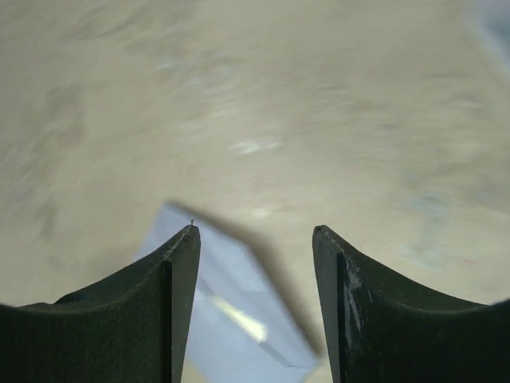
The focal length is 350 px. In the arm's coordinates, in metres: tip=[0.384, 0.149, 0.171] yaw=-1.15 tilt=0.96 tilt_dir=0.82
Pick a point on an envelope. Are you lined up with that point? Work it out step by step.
Envelope: at (249, 347)
Going straight down, the gripper lands at: (348, 235)
Error right in the image ≈ -0.101 m
Error up in the image ≈ -0.115 m
Image right, in the arm's axes = (cos(yaw), sin(yaw)) = (cos(-1.15), sin(-1.15)) = (0.408, -0.913)
Image up, in the arm's axes = (-sin(yaw), cos(yaw)) = (0.913, 0.408)
Move = error right × image right + error up × image up = -0.101 × (0.408, -0.913) + (-0.115) × (0.913, 0.408) = (-0.146, 0.045) m
New position = tip + move = (0.384, 0.149) + (-0.146, 0.045) = (0.238, 0.194) m
Distance to move = √((-0.146)² + 0.045²) = 0.153 m
Lined up (within 0.02 m)? 0.153 ≥ 0.02, so no
